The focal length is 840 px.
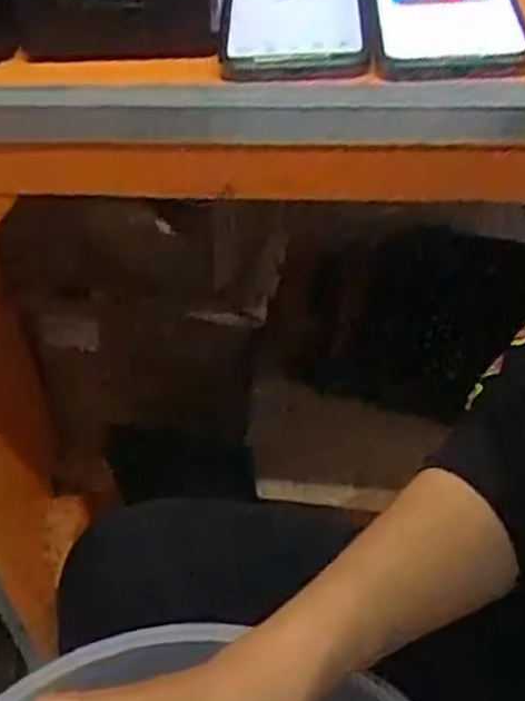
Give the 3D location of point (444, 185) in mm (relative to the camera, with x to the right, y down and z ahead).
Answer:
(95, -85, 470)

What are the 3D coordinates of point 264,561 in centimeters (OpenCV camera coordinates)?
(0.2, 23.4, 91.0)

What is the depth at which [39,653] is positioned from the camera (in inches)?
34.25

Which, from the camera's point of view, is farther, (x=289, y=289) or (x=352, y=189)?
(x=289, y=289)

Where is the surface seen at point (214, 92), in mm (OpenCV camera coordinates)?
(-26, -132, 464)

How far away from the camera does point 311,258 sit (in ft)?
2.57

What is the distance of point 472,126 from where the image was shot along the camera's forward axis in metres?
0.45

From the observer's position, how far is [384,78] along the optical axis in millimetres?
463

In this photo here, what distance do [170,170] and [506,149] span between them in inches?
6.90

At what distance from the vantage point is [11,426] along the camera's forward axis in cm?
74.1

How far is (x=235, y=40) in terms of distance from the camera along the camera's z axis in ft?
1.57

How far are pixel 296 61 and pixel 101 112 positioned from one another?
0.348 feet

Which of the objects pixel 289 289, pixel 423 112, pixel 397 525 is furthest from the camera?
pixel 289 289

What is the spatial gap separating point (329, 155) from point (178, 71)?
96mm

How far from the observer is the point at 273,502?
88.4 centimetres

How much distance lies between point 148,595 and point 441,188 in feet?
1.94

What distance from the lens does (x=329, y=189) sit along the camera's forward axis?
0.48m

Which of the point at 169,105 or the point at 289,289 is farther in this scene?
the point at 289,289

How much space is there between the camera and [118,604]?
0.89m

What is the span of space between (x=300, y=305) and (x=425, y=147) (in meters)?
0.37

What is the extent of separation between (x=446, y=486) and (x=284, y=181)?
0.628 feet

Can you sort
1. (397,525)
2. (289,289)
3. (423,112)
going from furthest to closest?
1. (289,289)
2. (423,112)
3. (397,525)

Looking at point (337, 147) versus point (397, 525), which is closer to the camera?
point (397, 525)
